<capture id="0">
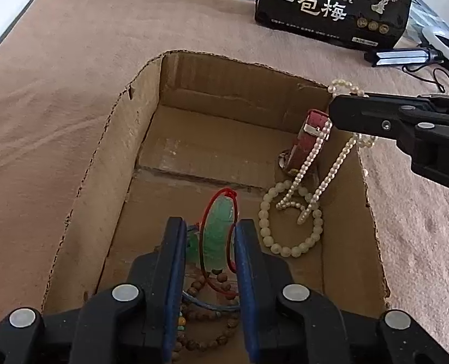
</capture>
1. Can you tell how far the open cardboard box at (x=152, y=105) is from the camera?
Roughly 29.5 centimeters from the viewpoint.
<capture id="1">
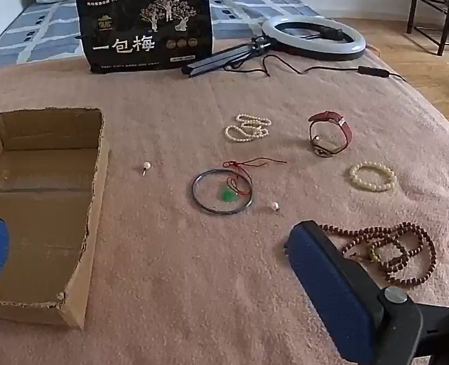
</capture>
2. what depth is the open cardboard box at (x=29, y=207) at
The open cardboard box at (x=29, y=207) sits about 33.9 centimeters away.
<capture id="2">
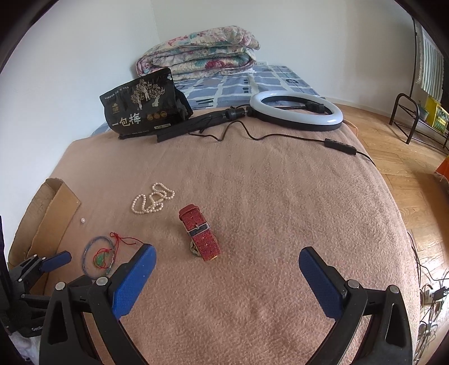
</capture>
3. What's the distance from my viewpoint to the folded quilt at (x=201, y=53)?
Depth: 73.5 centimeters.
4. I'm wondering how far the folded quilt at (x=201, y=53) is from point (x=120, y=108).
Somewhere around 71.3 centimeters.
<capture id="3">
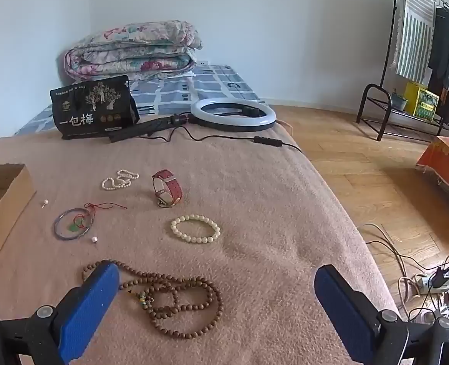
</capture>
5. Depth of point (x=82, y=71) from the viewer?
99.4 centimeters.
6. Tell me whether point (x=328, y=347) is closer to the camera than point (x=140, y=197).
Yes.
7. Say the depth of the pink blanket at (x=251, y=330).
Depth: 22.3 centimeters.
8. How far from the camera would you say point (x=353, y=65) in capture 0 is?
Point (x=353, y=65) in capture 0 sits about 44.7 centimeters away.
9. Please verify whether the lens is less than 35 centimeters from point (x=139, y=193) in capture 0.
Yes.
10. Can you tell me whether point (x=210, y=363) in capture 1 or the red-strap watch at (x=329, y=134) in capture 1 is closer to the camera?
Closer: point (x=210, y=363) in capture 1
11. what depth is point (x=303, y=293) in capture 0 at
The camera is 8.0 centimeters from point (x=303, y=293) in capture 0.
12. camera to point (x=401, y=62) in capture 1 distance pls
Around 145.6 centimeters.
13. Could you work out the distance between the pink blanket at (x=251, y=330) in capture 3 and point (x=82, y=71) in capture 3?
Best guess: 133.3 centimeters.
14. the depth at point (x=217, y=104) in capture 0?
It's 31.0 centimeters away.
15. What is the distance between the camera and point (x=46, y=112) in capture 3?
Maybe 80.1 centimeters.
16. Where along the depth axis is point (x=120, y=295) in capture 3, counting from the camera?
I'd say 24.0 centimeters.
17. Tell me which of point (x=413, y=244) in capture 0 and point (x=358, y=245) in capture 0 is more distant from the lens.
Probably point (x=413, y=244) in capture 0.
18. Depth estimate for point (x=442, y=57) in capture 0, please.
Its depth is about 53.1 centimeters.
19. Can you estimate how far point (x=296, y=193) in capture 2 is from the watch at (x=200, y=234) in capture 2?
Looks like 14.4 centimeters.
